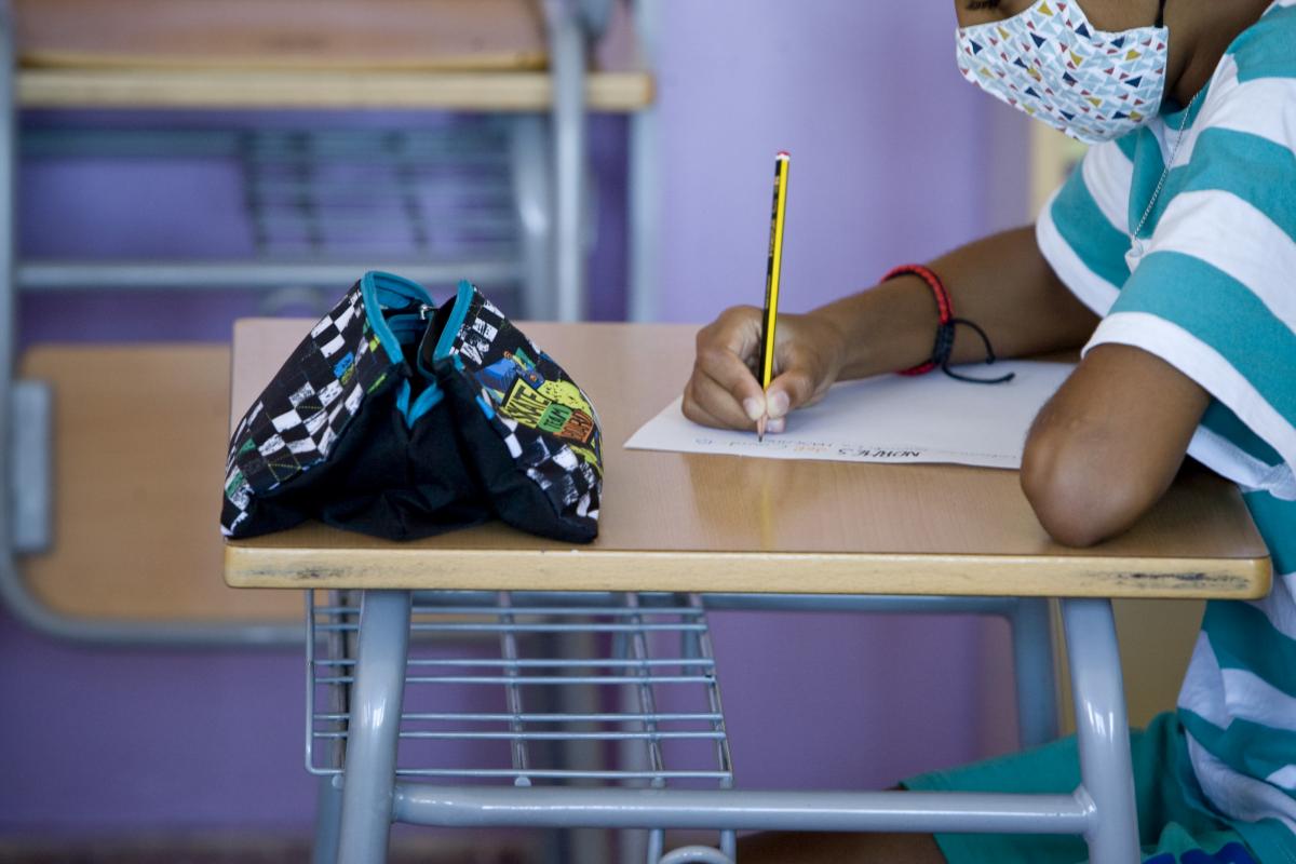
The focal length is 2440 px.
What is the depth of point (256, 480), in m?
1.266
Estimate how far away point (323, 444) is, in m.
1.253
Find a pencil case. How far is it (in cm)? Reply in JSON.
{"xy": [415, 426], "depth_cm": 125.4}
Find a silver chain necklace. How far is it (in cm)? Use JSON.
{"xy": [1160, 186], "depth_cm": 150.6}
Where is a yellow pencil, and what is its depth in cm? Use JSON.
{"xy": [773, 278], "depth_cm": 145.6}
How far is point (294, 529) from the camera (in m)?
1.295
